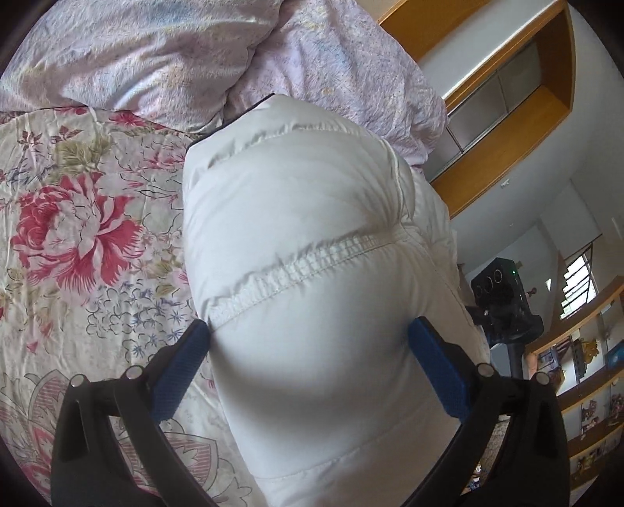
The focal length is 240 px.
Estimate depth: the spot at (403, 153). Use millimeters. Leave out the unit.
472
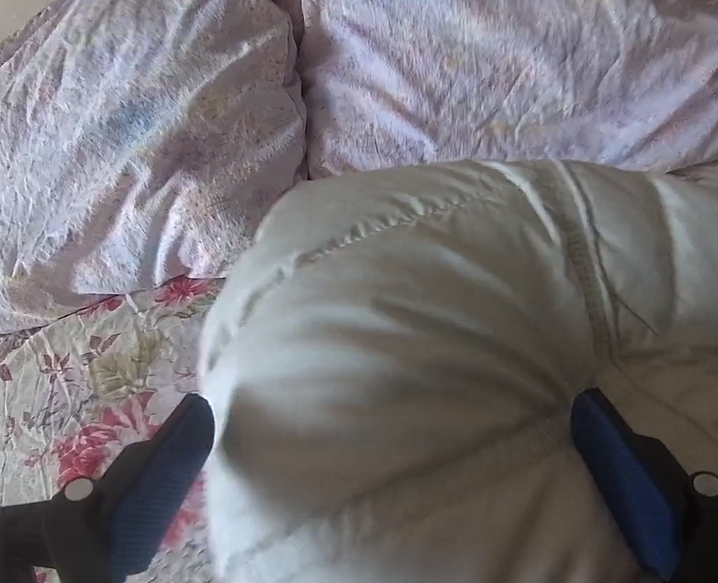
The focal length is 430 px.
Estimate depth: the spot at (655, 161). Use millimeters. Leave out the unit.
307
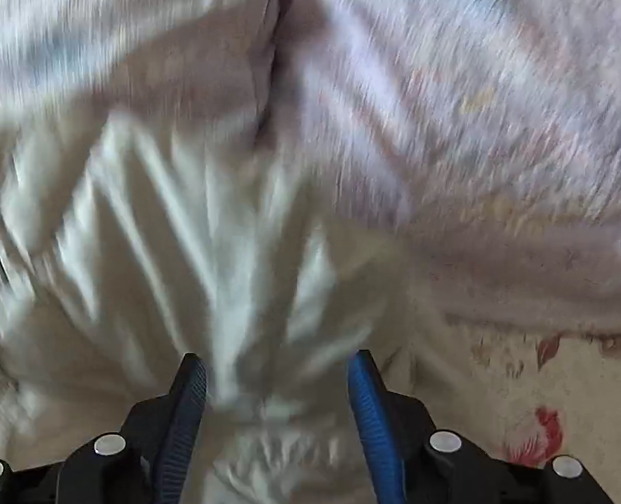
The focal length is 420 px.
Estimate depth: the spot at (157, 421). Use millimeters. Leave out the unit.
82
